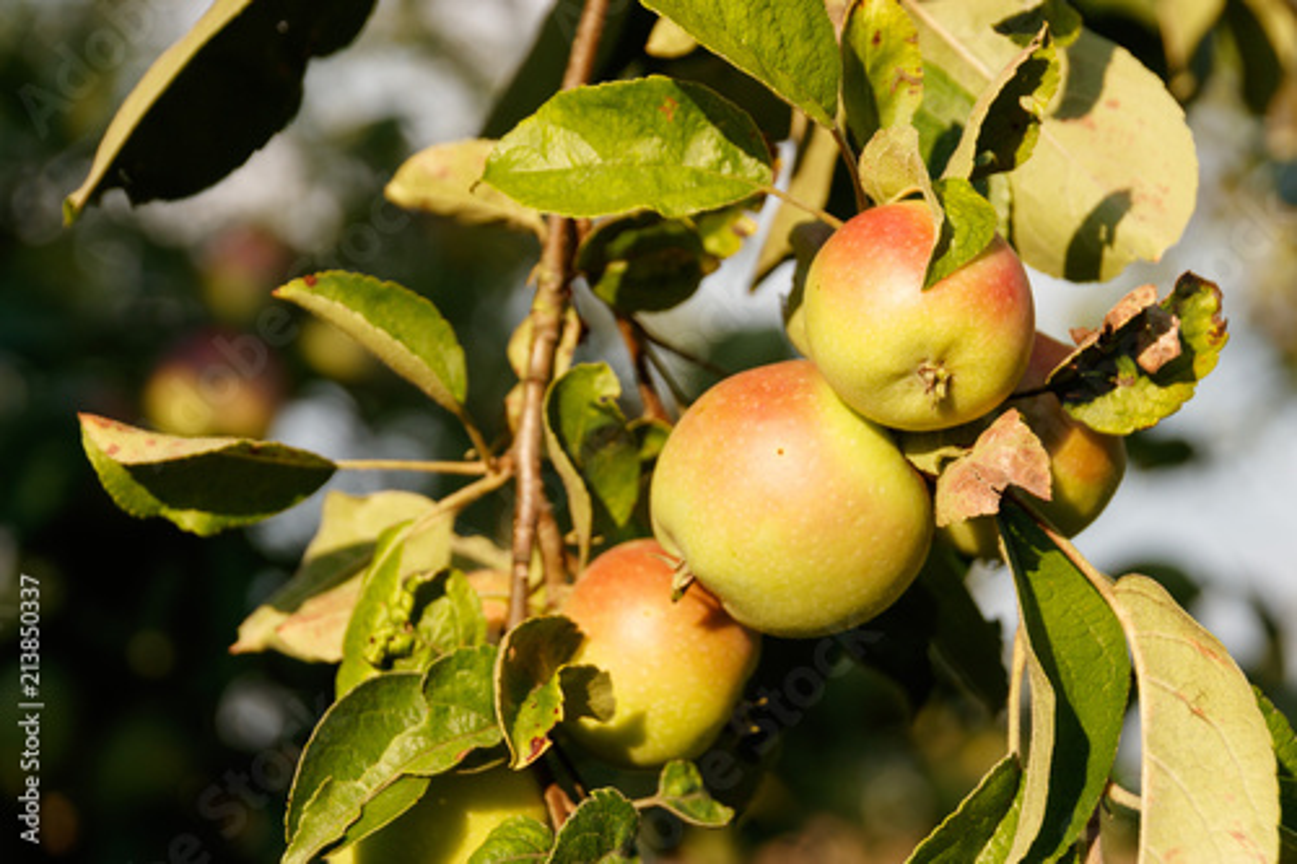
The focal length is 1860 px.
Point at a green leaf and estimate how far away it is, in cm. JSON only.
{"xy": [631, 151], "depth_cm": 42.3}
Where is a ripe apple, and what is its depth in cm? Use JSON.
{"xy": [789, 504], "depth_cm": 42.2}
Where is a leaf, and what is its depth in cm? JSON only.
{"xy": [1064, 691], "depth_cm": 40.7}
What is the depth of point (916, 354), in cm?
39.7
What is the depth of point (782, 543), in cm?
42.2
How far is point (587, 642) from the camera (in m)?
0.459
